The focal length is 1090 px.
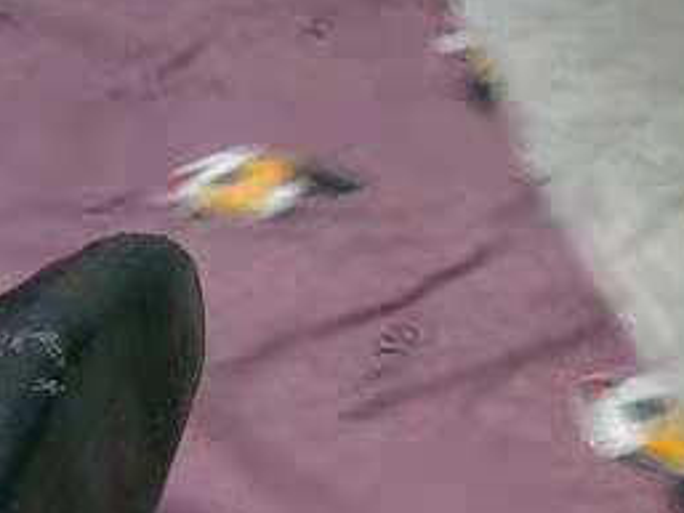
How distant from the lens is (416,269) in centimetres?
70.4

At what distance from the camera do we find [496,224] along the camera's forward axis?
0.758 meters

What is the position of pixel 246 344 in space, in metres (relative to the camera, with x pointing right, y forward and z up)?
(-0.053, 0.630, -0.050)

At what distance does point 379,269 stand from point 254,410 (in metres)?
0.155

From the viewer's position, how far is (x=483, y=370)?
2.076 feet

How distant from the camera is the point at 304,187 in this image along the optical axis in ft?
2.563

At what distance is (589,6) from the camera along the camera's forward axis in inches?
48.75

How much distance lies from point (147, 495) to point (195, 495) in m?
0.447

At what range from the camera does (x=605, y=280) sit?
30.30 inches

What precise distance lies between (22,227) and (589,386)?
0.371 meters

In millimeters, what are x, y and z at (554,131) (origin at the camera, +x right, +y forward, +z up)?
(192, 953, 112)

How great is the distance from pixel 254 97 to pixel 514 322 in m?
0.330

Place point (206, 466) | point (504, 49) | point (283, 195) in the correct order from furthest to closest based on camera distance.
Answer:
point (504, 49)
point (283, 195)
point (206, 466)

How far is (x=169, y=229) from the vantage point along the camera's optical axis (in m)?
0.722

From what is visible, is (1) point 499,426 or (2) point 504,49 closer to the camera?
(1) point 499,426

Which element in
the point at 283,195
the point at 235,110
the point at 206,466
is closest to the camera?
the point at 206,466

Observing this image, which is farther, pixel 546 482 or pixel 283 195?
pixel 283 195

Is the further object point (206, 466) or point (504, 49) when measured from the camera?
point (504, 49)

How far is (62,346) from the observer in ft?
0.252

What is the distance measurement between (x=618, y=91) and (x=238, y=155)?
1.420ft

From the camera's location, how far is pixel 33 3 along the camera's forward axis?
3.161 feet

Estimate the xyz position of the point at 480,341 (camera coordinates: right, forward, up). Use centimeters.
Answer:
(8.5, 65.4, -5.2)

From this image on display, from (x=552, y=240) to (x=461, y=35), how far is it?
30.6cm
